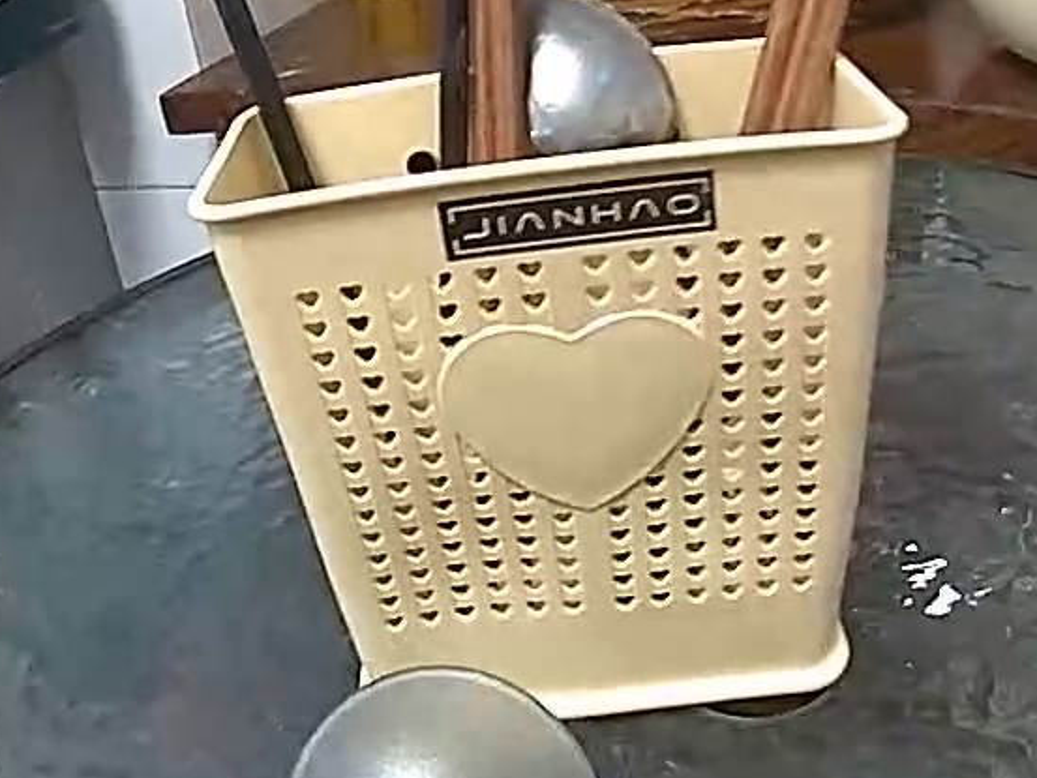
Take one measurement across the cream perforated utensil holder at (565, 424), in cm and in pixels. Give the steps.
True size ≈ 13.1 cm
Edge pixels: (276, 424), (873, 353)
Size in the image = √((873 − 276)² + (424 − 353)²) = 601 px
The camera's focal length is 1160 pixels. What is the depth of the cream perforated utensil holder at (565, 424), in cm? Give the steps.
Distance from the camera = focal length × true size / size in the image = 1160 × 13.1 / 601 = 25.3 cm
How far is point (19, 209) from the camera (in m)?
0.98
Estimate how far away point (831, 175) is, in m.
0.21
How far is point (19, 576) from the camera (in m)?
0.40
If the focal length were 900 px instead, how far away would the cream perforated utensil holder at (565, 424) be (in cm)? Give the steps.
Distance from the camera = focal length × true size / size in the image = 900 × 13.1 / 601 = 19.6 cm
